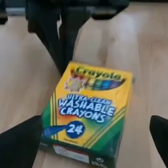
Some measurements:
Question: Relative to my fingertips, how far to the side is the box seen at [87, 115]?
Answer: Probably 4 mm to the left.

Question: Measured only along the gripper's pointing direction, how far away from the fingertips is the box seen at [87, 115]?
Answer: Still 33 mm.

